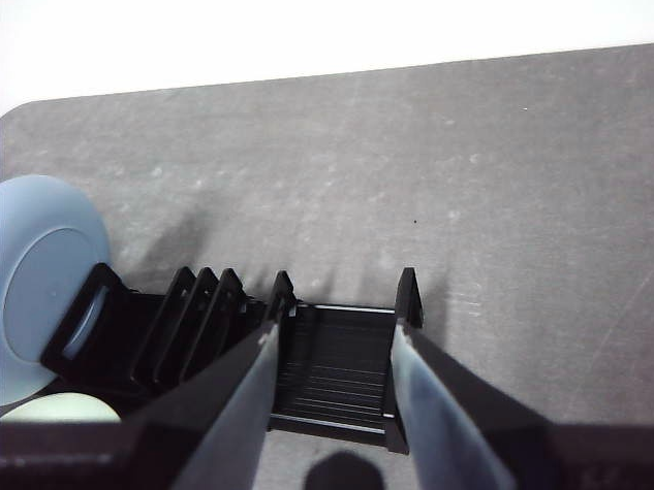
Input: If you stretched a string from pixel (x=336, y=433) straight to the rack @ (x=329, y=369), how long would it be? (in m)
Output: ~0.05 m
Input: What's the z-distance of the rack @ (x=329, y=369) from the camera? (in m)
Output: ~0.40 m
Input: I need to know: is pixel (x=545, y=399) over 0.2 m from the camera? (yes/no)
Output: yes
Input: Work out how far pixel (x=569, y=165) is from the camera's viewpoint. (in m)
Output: ~0.48 m
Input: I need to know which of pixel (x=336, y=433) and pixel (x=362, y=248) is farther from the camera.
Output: pixel (x=362, y=248)
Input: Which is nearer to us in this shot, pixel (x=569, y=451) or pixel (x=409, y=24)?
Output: pixel (x=569, y=451)
